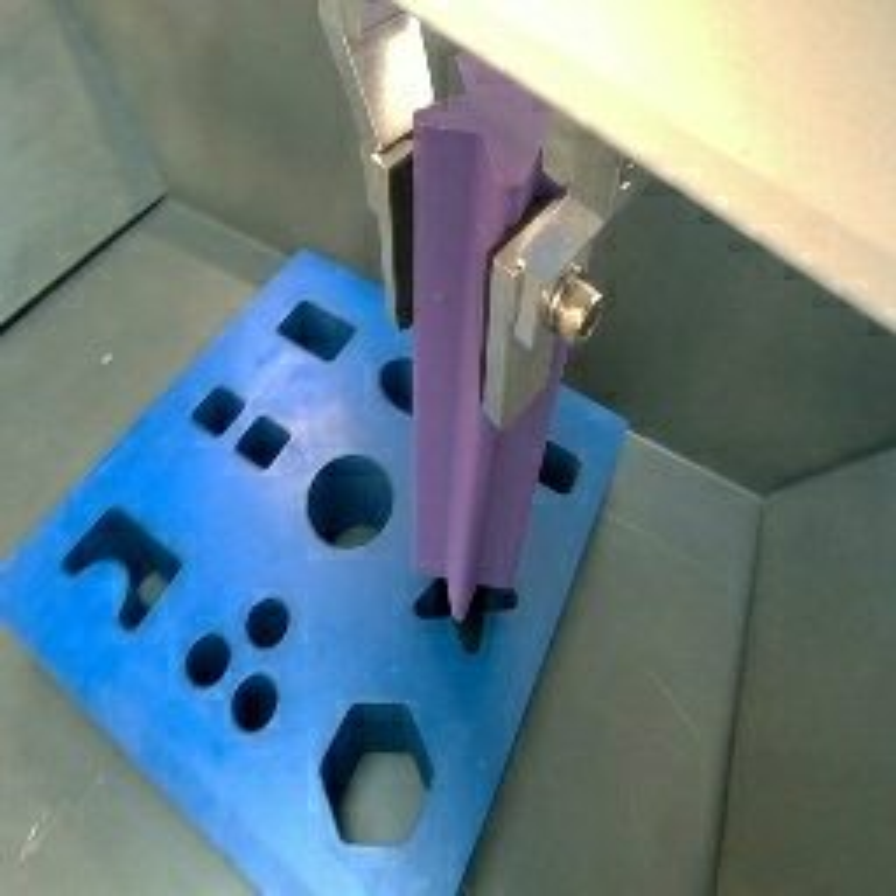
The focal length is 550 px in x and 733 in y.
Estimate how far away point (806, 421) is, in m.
0.30
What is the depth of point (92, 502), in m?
0.27
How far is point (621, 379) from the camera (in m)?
0.35
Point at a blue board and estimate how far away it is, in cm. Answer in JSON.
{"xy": [236, 596], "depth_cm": 24.4}
